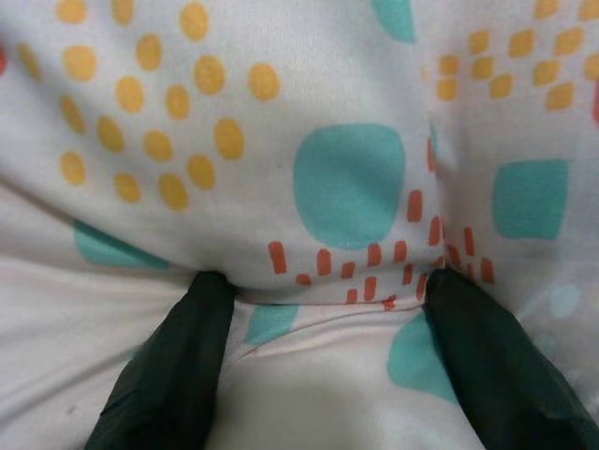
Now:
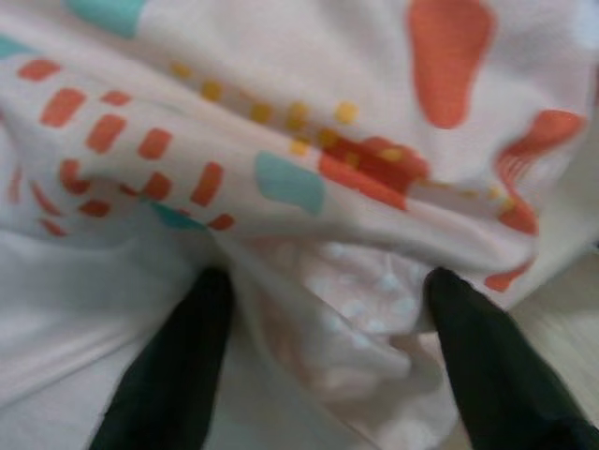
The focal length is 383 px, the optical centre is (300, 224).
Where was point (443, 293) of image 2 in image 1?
on the gripper
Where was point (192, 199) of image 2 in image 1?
moved
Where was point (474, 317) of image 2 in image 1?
on the gripper
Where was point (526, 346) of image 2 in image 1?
on the gripper
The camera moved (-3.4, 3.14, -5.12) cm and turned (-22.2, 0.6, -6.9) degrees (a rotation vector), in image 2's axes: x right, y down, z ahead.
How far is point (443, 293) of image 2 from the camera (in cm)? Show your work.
In image 1: it moves with the camera, so can't triangulate
Estimated depth ≈ 10.0 cm
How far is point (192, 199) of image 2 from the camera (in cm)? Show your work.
In image 1: it moved, so can't triangulate
Estimated depth ≈ 6.2 cm
